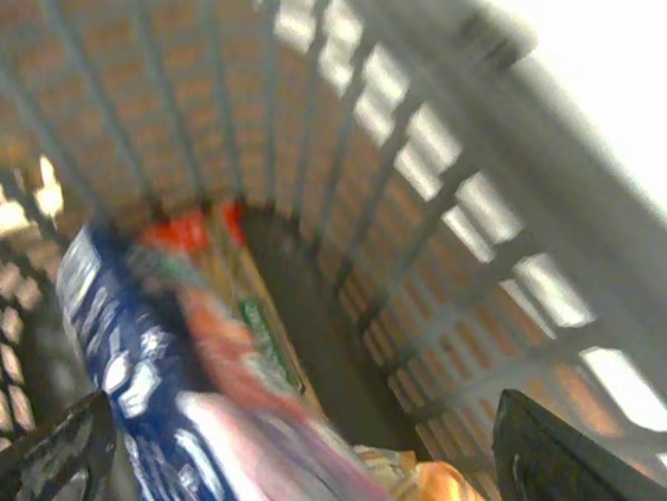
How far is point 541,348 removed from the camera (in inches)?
6.77

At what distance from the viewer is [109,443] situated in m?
0.083

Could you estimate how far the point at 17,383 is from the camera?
297mm

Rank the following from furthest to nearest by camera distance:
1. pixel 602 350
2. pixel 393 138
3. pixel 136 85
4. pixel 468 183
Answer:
pixel 136 85
pixel 393 138
pixel 468 183
pixel 602 350

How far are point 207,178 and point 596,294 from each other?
0.270 meters

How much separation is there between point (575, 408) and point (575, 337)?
0.111 ft

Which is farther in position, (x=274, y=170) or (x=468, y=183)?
(x=274, y=170)

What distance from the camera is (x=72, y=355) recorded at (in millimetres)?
327

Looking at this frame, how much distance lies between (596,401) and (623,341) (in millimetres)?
34

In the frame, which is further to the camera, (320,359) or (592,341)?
(320,359)

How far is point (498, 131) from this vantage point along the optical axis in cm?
14.5

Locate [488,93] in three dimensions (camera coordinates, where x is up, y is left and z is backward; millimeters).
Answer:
(50, -49, -146)

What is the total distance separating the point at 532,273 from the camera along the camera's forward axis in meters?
0.158

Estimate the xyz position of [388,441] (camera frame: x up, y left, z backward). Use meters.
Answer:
(-0.132, -0.038, -0.314)

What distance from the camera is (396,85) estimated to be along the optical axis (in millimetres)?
185

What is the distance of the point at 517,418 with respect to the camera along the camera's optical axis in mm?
80

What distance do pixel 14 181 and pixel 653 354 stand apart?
31.5 centimetres

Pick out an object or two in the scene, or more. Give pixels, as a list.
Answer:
- blue packet (135, 376)
